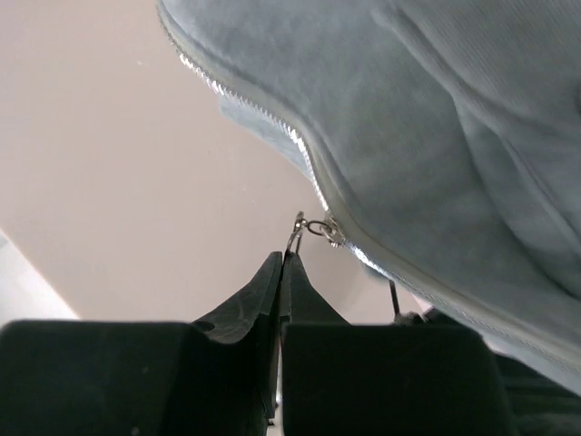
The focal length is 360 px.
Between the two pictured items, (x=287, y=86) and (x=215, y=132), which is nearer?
(x=287, y=86)

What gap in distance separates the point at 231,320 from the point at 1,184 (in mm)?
753

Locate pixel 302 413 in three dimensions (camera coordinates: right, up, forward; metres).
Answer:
(0.000, -0.016, 0.029)

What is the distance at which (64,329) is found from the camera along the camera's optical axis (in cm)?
3.4

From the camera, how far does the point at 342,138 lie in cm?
13.6

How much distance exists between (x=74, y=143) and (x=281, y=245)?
1.377 feet

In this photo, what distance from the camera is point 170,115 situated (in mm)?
651

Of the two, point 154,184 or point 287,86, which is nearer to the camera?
point 287,86

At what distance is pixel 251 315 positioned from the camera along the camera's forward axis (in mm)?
81

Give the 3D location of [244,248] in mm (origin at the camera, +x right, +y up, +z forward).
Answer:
(-104, -64, 689)

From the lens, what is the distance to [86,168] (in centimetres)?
64.1

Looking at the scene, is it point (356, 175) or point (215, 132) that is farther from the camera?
point (215, 132)

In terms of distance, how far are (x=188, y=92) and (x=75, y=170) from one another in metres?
0.25

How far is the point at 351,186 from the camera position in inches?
5.43

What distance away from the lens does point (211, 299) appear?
68.9 centimetres

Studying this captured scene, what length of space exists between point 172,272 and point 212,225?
11.7 cm

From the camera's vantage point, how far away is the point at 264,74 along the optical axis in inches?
5.25

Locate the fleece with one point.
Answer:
[436,127]
